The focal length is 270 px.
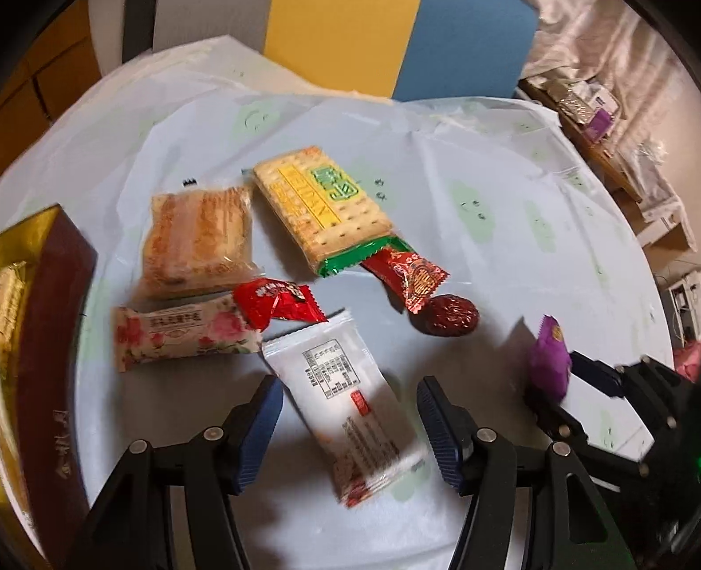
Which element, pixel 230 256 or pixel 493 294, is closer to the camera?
pixel 230 256

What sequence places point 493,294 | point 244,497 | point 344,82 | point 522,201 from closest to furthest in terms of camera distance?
point 244,497 → point 493,294 → point 522,201 → point 344,82

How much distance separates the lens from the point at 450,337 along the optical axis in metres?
0.15

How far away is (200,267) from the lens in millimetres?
117

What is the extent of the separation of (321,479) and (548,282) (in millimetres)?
236

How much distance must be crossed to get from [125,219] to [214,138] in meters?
0.10

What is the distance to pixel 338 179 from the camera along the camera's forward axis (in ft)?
0.49

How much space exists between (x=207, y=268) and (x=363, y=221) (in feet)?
0.26

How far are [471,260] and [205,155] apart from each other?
0.716ft

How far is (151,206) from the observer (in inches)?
5.68

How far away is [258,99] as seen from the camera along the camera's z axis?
0.723 ft

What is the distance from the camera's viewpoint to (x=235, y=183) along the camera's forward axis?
0.17 metres

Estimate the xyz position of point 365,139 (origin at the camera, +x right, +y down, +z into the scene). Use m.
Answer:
(0.013, -0.130, 0.220)

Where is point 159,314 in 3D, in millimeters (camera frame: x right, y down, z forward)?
(-91, 12, 107)

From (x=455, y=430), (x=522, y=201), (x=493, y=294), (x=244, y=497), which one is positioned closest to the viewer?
(x=455, y=430)

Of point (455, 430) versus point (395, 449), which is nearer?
point (455, 430)

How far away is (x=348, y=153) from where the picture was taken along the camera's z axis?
206mm

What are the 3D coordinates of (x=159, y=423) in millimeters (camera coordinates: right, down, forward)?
(-94, 66, 97)

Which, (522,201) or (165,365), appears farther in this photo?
(522,201)

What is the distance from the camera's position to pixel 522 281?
192mm

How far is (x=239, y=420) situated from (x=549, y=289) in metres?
0.25

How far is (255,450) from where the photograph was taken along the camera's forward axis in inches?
2.76

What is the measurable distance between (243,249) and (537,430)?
222 millimetres
